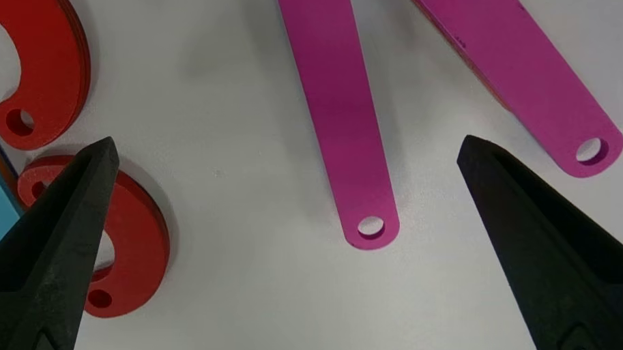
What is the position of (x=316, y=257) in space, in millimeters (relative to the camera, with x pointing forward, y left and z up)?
(178, -2, -33)

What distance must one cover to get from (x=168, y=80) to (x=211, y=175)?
0.123 ft

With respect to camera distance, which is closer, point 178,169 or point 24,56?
point 24,56

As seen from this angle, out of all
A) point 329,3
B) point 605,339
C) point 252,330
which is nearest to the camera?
point 605,339

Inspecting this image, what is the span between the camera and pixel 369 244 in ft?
0.537

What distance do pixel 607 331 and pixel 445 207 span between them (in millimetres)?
97

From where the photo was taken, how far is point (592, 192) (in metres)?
0.174

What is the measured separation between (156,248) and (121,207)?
0.021m

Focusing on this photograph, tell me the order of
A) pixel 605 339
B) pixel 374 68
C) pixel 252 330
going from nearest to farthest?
pixel 605 339 → pixel 374 68 → pixel 252 330

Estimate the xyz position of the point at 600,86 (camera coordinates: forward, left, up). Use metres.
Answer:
(0.157, -0.095, 0.029)

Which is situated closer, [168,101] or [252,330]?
[168,101]

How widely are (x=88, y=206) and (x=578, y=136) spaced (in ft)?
0.490

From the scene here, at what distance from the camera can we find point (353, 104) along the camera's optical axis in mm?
140

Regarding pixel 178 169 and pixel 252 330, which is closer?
pixel 178 169

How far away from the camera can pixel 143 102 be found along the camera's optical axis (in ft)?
0.479

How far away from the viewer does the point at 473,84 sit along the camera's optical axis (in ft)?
0.502

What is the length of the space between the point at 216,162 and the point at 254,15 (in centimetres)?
5.3

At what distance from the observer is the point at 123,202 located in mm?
153

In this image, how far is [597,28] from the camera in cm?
14.9

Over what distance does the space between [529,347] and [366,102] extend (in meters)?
0.142

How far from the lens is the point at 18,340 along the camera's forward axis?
0.063 m

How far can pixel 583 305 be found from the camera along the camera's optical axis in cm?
8.1

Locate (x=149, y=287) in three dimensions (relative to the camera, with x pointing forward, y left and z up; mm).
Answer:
(169, 65, -45)
